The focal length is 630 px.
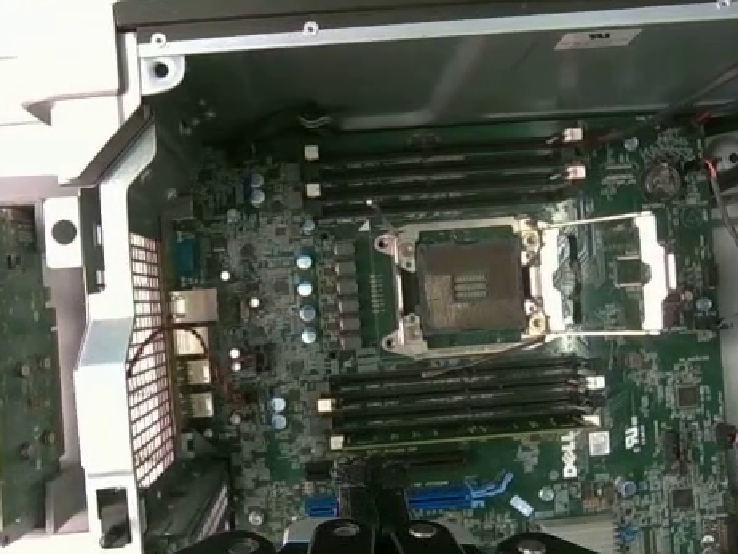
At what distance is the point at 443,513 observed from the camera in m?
0.35

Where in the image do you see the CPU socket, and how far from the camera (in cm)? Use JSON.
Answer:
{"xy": [465, 288], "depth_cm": 35.5}

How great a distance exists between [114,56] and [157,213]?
9.8cm

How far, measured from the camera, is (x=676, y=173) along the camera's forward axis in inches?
14.29

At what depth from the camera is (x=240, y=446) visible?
346 millimetres

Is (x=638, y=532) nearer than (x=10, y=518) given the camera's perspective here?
No

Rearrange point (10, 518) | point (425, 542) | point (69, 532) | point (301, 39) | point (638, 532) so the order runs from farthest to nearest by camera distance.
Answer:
1. point (638, 532)
2. point (69, 532)
3. point (10, 518)
4. point (301, 39)
5. point (425, 542)

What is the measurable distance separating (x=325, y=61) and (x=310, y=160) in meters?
0.11

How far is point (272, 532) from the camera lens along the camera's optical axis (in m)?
0.35

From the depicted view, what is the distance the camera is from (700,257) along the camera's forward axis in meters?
0.37

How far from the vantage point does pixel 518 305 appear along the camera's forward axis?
1.169ft

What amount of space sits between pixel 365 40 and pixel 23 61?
0.11m

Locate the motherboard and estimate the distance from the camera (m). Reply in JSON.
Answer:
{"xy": [289, 385], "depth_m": 0.349}

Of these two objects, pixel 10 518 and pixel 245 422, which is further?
pixel 245 422

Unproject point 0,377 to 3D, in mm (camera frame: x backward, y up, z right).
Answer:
(-284, -47, -173)

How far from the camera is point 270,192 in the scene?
13.82 inches

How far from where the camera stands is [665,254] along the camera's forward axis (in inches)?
12.26

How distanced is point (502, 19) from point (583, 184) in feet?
0.57

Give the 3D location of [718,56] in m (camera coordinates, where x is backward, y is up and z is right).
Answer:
(-0.282, 0.095, 0.151)
